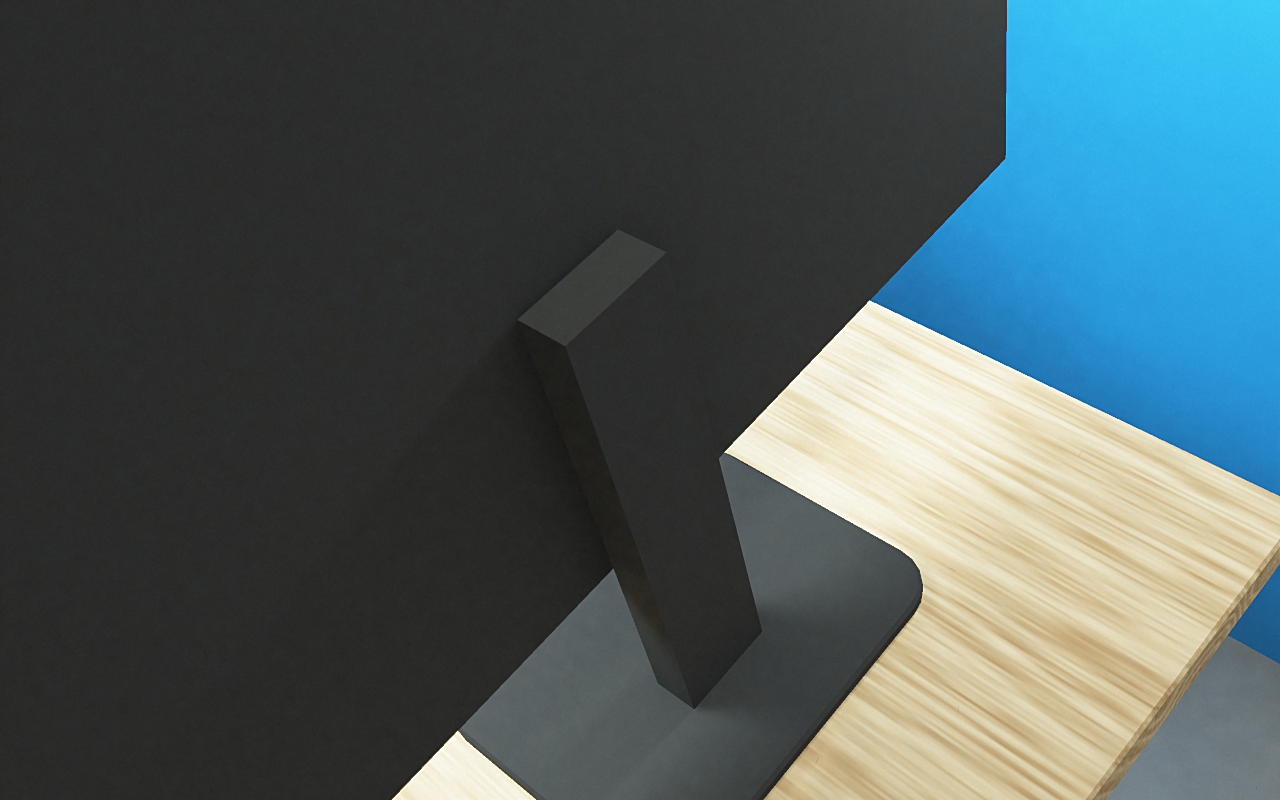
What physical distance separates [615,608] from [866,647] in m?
0.136

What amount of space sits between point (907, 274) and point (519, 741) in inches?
33.29

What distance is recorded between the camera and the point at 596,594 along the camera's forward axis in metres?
0.718

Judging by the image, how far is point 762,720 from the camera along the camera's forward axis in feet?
2.131

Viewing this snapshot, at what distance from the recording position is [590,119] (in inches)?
18.22

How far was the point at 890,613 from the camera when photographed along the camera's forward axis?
674 mm

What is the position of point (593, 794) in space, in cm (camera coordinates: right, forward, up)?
(-2.3, 64.2, -19.3)

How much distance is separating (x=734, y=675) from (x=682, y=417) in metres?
0.189

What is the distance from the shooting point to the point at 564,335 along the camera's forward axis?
0.466 meters

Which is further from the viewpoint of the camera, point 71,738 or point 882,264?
point 882,264

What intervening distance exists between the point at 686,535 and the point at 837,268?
155 mm

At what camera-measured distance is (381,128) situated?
1.299ft

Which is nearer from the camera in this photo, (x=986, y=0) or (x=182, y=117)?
(x=182, y=117)

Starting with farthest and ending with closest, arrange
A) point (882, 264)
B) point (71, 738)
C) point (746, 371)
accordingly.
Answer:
1. point (882, 264)
2. point (746, 371)
3. point (71, 738)

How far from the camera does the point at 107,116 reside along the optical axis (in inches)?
13.00

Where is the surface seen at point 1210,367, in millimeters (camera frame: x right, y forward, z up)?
(501, 1153, 29)

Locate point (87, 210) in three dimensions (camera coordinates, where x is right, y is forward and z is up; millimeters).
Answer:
(-142, 337, 49)

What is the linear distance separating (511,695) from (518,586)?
0.159 m

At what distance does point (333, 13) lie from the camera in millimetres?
367

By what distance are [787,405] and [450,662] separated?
1.058 ft

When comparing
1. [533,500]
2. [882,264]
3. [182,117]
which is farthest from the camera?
[882,264]

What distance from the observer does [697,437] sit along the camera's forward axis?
554 millimetres

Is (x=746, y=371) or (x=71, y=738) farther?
(x=746, y=371)
